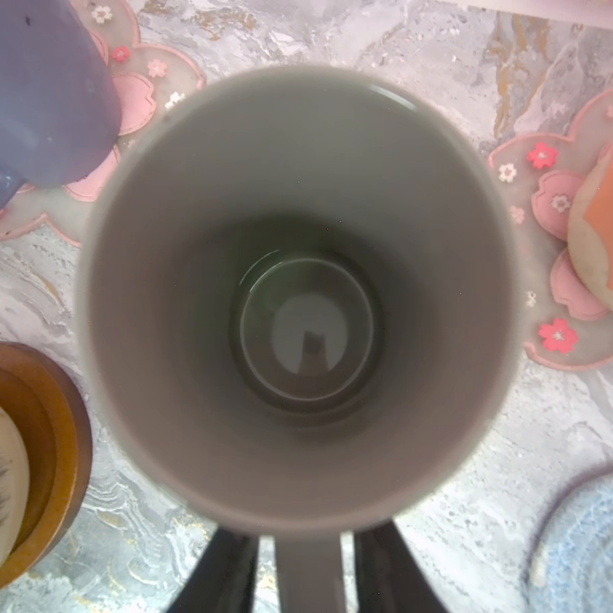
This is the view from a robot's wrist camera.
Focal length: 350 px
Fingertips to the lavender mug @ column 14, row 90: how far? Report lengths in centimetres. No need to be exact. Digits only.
17

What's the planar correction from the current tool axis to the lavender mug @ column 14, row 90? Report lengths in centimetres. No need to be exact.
11 to the left; 10 up

